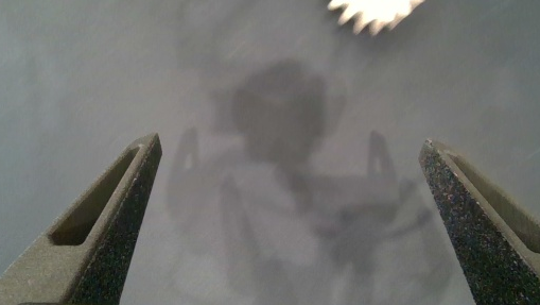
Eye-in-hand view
Relative to the camera, the spot at column 472, row 65 sits at a depth of 191 millimetres.
Along the camera's viewing axis, the spot at column 97, row 282 is 75 millimetres out.
The spot at column 105, row 152 and the spot at column 70, row 219 differ in depth, and the closer of them is the spot at column 70, row 219.
The spot at column 316, row 49 has a depth from the camera of 185 millimetres.
In camera coordinates, the spot at column 268, row 304 has a depth of 211 millimetres.
